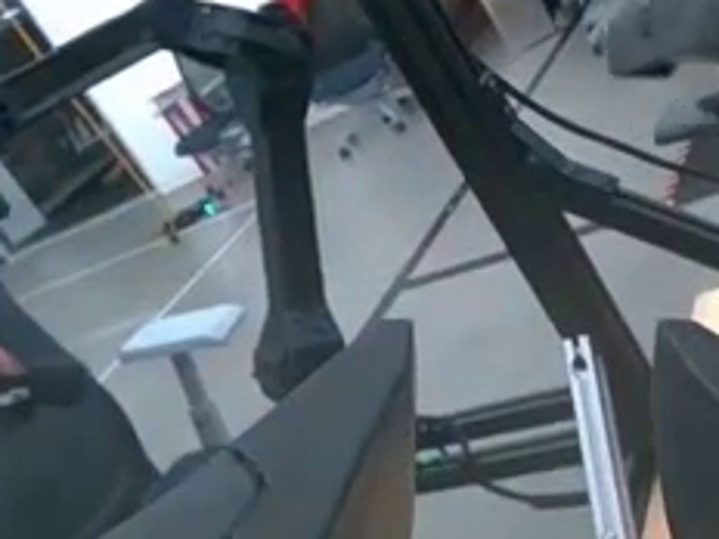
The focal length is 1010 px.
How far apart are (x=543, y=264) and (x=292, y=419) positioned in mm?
592

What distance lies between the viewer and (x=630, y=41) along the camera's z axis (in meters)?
0.32

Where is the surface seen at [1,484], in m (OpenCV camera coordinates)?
(-0.566, 0.340, 1.684)

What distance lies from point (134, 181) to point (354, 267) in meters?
2.58

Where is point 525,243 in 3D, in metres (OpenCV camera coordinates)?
(0.110, -0.018, 0.654)

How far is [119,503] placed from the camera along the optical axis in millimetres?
1840

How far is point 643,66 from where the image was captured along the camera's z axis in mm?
322

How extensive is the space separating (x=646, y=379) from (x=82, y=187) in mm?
5779

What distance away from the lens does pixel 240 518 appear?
0.07m

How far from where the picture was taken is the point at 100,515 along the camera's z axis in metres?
1.80

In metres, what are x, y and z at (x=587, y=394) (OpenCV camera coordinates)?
(0.155, 0.084, 0.676)

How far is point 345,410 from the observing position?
83mm

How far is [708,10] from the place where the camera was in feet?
0.95

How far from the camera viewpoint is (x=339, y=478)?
0.07m

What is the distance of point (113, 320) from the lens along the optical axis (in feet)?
15.41
